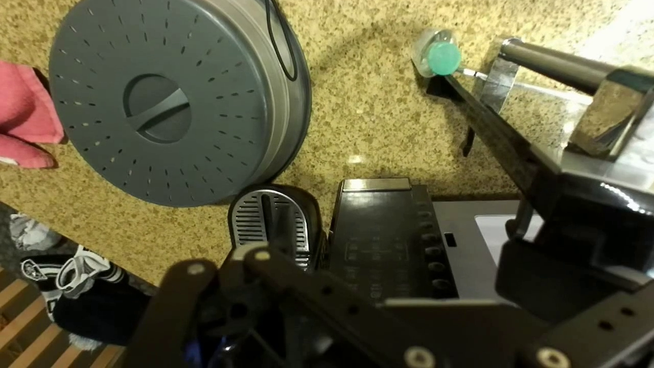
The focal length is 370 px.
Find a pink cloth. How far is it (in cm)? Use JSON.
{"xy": [30, 124], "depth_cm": 46.0}
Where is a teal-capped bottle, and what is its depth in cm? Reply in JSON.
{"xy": [435, 54], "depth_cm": 27.4}
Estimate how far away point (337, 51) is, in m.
0.389
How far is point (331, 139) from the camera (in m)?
0.431
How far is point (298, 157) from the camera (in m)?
0.445
